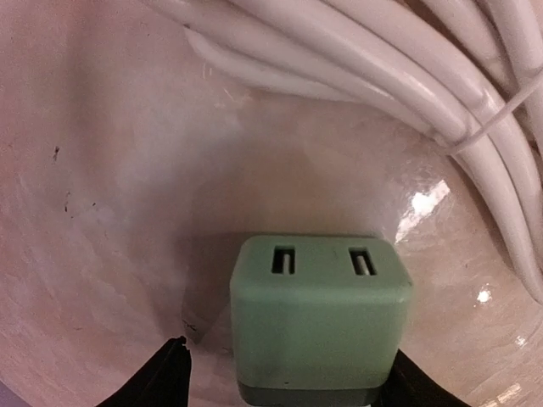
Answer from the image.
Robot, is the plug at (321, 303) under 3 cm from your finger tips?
Nope.
